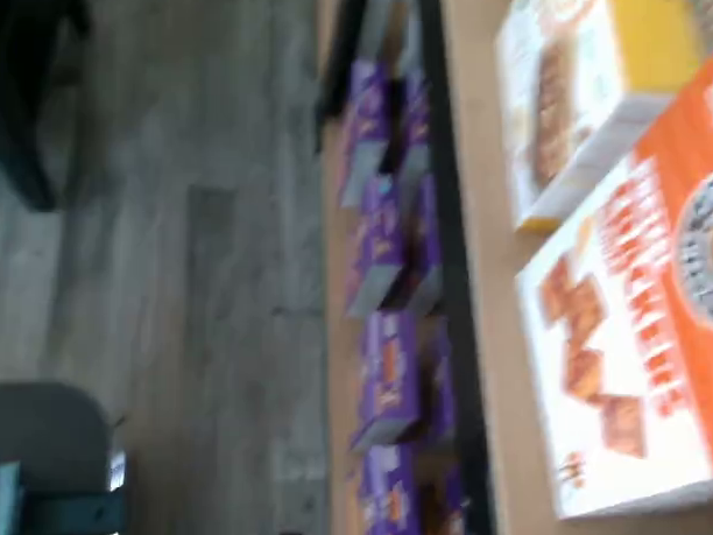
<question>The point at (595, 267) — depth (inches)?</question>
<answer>13.0 inches.</answer>
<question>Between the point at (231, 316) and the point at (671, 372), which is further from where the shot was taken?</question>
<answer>The point at (231, 316).</answer>
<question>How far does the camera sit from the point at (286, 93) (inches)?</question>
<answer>54.3 inches.</answer>
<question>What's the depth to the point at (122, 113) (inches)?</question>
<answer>51.1 inches.</answer>
